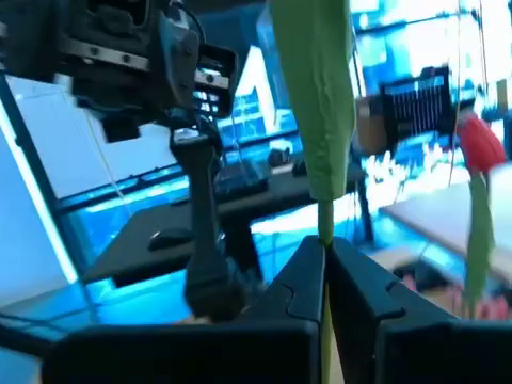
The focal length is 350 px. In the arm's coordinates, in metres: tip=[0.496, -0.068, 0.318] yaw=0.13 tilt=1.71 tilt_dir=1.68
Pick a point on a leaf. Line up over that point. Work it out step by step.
Leaf: pixel (480, 238)
Where the gripper would land: (330, 251)
Error right in the picture ≈ 0.117 m
Error up in the picture ≈ 0.148 m
Picture right, in the arm's axes = (cos(yaw), sin(yaw)) = (cos(0.13), sin(0.13)) = (0.992, 0.130)
Picture up, in the arm's axes = (-sin(yaw), cos(yaw)) = (-0.130, 0.992)
Move = error right × picture right + error up × picture up = 0.117 × (0.992, 0.130) + 0.148 × (-0.130, 0.992) = (0.097, 0.162) m
New position = tip + move = (0.496, -0.068) + (0.097, 0.162) = (0.593, 0.094) m
Length of the move = √(0.097² + 0.162²) = 0.189 m
Lined up before the move (within 0.02 m)? 0.189 ≥ 0.02, so no
